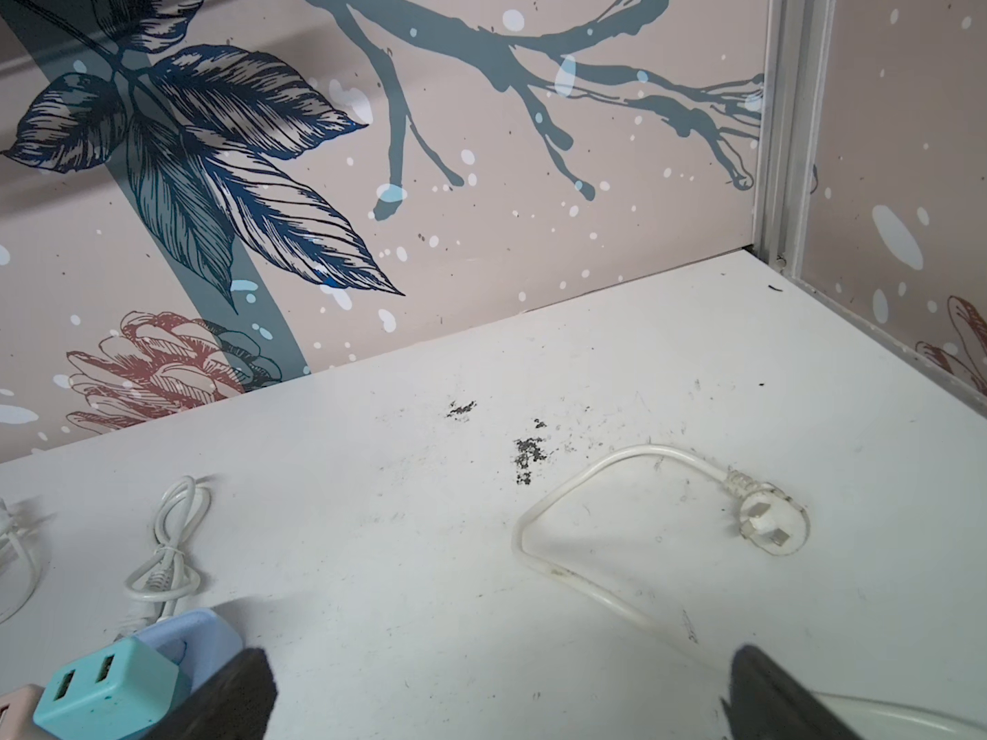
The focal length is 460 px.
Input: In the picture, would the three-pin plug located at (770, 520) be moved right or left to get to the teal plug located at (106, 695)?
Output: left
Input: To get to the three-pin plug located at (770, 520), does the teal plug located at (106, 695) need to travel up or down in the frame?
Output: up
